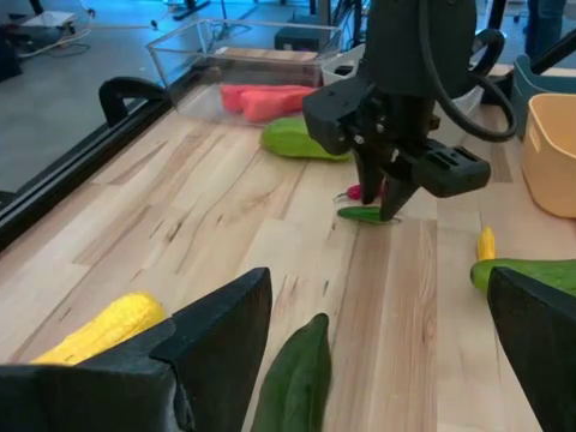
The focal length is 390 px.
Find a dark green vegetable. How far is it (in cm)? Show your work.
Position in the image: (297, 382)
Endpoints: (269, 369), (329, 380)
Span in pixels = √((329 − 269)² + (380 − 369)²) = 61 px
Physical span ≈ 4.1 cm
Distance = focal length × physical span / span in pixels = 390 × 4.1 / 61 = 26.2 cm
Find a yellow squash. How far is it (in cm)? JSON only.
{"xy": [133, 313], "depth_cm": 26.6}
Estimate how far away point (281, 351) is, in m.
0.260
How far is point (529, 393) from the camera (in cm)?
8.8
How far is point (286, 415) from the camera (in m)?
0.224
